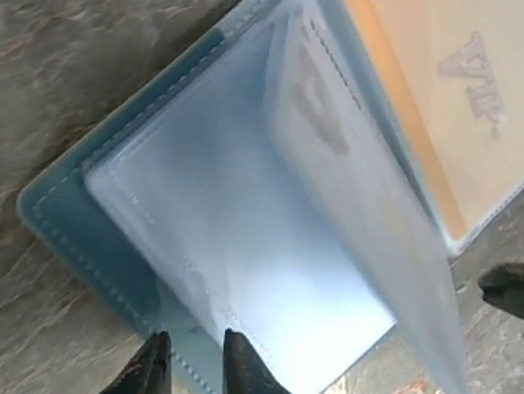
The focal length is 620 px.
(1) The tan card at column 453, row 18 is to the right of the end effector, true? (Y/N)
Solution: Y
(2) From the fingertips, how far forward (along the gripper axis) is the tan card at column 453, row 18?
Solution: 7.1 centimeters
